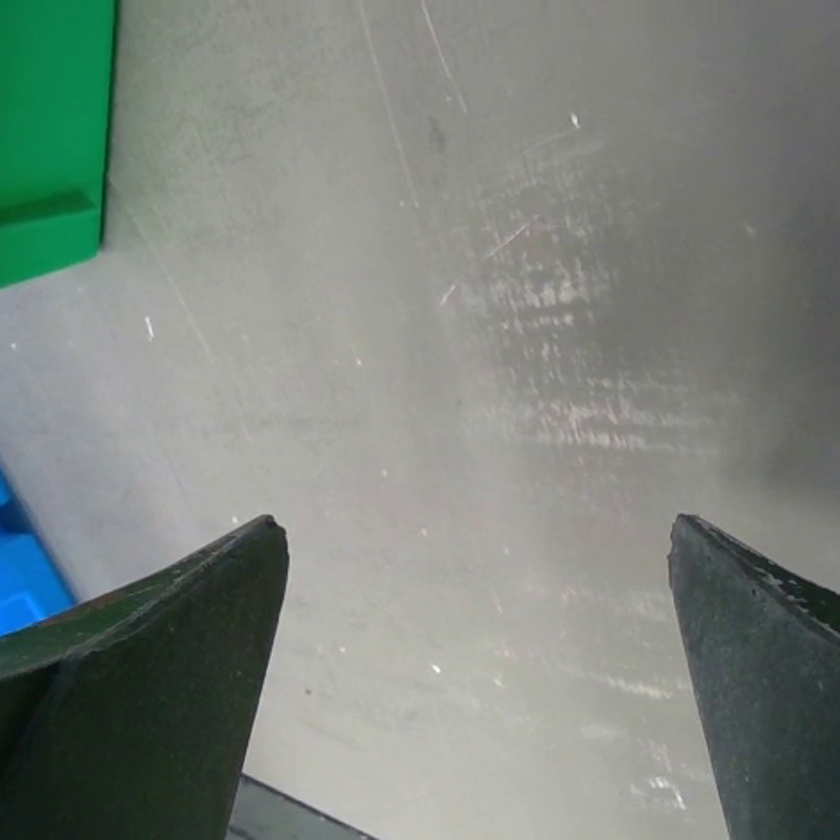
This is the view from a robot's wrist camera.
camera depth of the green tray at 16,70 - 19.3 centimeters.
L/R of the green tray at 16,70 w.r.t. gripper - Left.
